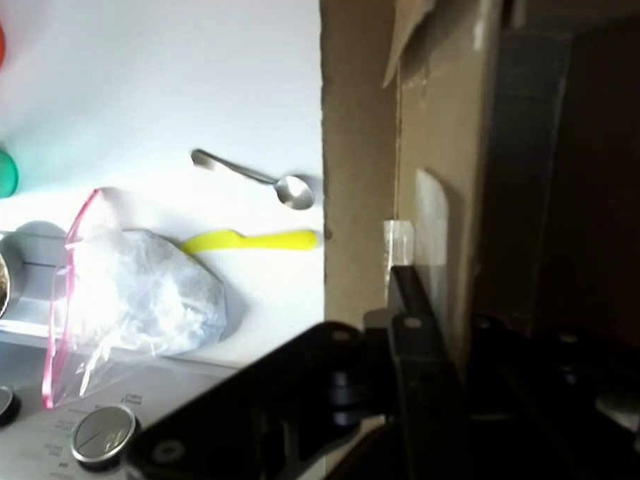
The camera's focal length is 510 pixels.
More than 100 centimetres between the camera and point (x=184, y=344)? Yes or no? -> No
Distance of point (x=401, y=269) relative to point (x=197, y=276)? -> Roughly 49.4 centimetres
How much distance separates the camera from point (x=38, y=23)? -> Roughly 63.2 centimetres
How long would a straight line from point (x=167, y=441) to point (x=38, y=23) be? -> Roughly 69.7 centimetres
